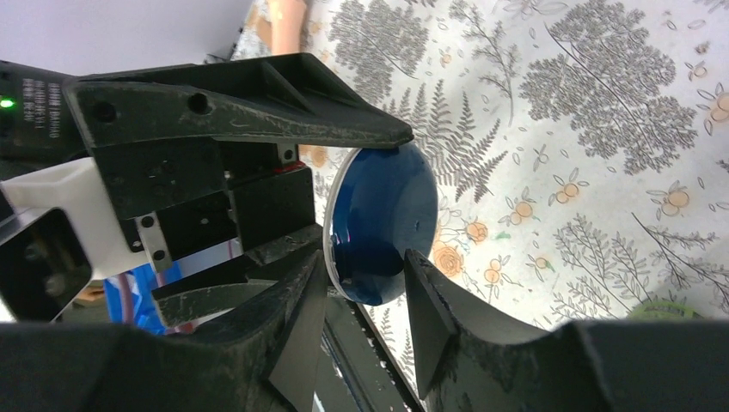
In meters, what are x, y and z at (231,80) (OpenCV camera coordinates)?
(-0.061, -0.058, 0.165)

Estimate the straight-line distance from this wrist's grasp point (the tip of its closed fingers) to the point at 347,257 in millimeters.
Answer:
13

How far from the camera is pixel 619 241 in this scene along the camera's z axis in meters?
0.248

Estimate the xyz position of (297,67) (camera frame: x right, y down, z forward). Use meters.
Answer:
(-0.034, -0.069, 0.179)

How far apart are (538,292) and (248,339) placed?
0.888 ft

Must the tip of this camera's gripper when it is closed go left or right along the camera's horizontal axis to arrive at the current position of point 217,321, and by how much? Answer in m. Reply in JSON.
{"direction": "left", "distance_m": 0.031}

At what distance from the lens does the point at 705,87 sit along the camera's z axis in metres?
0.221

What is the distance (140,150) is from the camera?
0.514 feet

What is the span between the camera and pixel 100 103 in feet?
0.433

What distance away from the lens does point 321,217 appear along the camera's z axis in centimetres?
45.2

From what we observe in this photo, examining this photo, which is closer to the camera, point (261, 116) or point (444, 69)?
point (261, 116)

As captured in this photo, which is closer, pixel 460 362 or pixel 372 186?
pixel 460 362

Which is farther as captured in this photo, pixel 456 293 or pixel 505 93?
pixel 505 93

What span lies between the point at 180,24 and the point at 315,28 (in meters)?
0.308

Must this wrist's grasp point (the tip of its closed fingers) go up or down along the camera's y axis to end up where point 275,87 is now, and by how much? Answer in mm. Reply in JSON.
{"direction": "up", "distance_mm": 74}

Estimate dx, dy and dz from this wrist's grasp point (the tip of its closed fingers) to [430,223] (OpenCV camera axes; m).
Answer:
(0.027, -0.013, 0.010)

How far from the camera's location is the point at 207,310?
0.189 metres

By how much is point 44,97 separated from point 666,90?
359 millimetres

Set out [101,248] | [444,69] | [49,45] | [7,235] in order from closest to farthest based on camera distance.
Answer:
1. [7,235]
2. [101,248]
3. [444,69]
4. [49,45]

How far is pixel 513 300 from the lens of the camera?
0.969 feet

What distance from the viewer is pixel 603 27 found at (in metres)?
0.257

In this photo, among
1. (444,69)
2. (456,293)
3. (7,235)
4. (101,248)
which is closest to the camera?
(456,293)

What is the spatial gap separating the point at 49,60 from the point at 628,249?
78.6 centimetres

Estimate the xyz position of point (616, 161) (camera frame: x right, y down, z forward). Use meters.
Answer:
(0.169, -0.033, 0.250)

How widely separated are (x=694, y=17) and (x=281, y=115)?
0.260 metres

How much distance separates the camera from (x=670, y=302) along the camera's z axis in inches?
9.02

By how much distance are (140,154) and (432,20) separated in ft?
0.973
